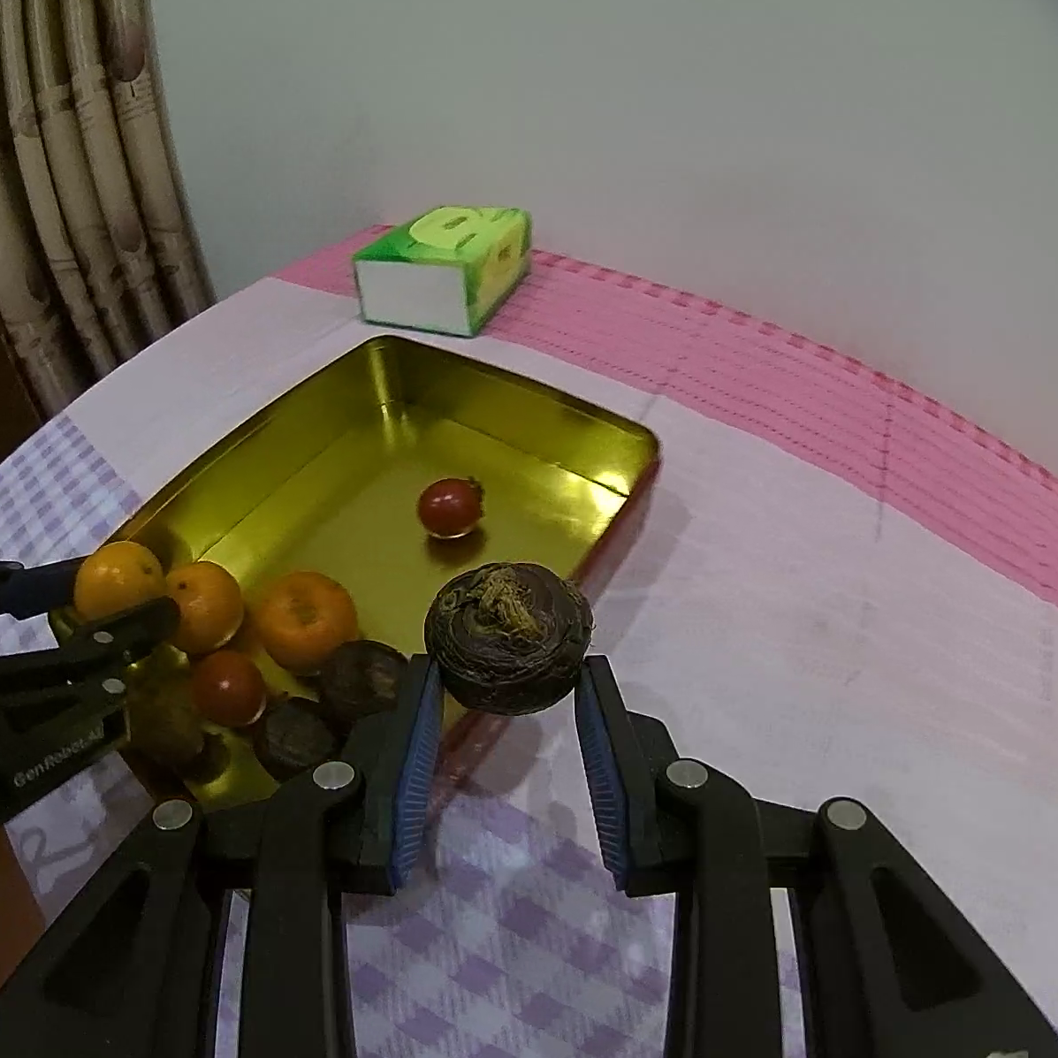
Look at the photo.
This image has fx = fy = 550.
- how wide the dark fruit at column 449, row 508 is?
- 2.9 cm
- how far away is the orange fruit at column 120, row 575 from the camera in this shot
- 16.4 cm
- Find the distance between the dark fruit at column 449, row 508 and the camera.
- 24.1 cm
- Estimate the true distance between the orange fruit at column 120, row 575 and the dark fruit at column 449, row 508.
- 14.3 cm
